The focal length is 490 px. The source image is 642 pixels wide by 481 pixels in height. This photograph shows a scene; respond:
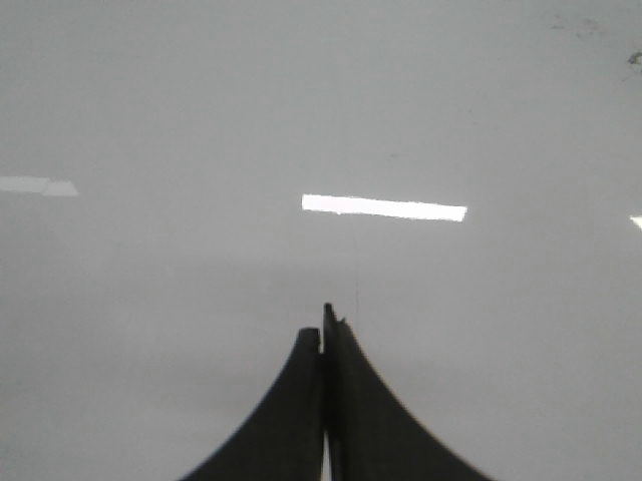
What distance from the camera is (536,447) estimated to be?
0.33 metres

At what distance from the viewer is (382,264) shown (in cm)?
31.9

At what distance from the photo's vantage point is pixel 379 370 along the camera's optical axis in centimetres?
32.4

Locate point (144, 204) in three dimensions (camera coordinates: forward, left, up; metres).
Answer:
(0.328, 0.114, 0.016)

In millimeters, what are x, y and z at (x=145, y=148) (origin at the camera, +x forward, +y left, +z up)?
(327, 113, 53)

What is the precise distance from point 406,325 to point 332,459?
0.770ft

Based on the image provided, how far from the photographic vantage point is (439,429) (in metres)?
0.32

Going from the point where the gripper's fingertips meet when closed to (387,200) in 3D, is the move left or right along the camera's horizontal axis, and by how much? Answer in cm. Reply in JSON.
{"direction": "right", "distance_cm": 4.2}

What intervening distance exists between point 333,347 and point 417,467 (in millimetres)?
39

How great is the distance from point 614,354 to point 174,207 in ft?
0.98

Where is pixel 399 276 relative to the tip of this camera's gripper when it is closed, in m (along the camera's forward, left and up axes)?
(0.202, -0.050, 0.001)

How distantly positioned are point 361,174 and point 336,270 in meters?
0.06

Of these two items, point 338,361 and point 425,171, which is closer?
point 338,361

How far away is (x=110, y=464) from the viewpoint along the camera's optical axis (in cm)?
33.9

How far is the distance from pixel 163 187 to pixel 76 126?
0.07 metres

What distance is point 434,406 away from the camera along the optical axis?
32.7 cm

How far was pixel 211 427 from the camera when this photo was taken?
334mm

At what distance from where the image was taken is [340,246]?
0.32m

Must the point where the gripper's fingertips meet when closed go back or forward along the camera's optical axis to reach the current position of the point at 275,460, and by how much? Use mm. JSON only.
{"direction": "back", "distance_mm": 51}

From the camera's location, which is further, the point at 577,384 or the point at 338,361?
the point at 577,384

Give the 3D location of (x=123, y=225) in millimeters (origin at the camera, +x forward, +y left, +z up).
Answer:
(329, 129, 2)

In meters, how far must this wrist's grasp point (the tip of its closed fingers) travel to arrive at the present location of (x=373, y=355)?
0.21

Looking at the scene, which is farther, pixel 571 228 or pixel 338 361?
pixel 571 228

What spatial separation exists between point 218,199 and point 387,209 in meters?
0.11

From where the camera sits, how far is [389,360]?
32.3cm
